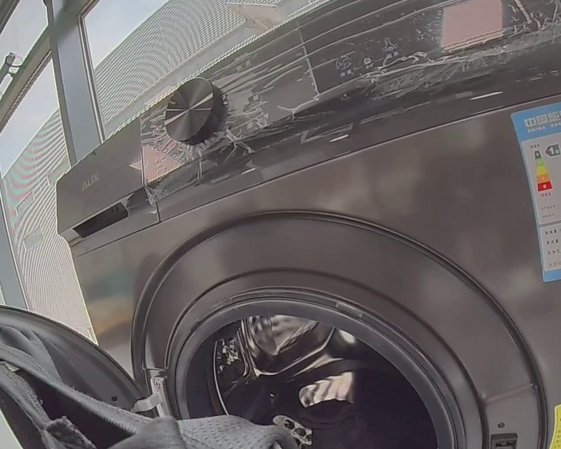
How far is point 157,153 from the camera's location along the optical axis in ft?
1.002

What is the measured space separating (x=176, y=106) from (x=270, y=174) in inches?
4.43

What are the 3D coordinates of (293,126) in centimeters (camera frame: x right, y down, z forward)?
(1.1, -7.4, 24.5)

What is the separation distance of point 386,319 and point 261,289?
0.361ft

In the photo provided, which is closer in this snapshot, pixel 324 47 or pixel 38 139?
pixel 324 47

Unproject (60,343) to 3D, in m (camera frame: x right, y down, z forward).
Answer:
(-0.258, 0.138, 0.312)

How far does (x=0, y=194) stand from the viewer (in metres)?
2.003

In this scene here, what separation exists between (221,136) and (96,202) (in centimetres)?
19.7

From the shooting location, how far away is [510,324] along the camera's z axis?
201 millimetres

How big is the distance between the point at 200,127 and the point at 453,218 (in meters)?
0.206

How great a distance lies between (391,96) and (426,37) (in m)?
0.048

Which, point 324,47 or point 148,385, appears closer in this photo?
point 324,47

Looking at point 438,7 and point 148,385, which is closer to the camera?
point 438,7

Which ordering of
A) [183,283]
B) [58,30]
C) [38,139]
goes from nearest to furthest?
[183,283] → [58,30] → [38,139]

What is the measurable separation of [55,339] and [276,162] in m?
0.324

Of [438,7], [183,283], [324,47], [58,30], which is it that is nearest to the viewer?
[438,7]

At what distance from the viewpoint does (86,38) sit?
137.2 centimetres

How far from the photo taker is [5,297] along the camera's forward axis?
1887 millimetres

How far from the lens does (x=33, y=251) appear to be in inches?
71.65

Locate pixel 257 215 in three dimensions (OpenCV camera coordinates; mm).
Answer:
(-19, -7, 273)

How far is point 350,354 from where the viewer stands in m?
0.530

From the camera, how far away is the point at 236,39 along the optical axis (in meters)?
1.009

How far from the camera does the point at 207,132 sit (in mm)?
271
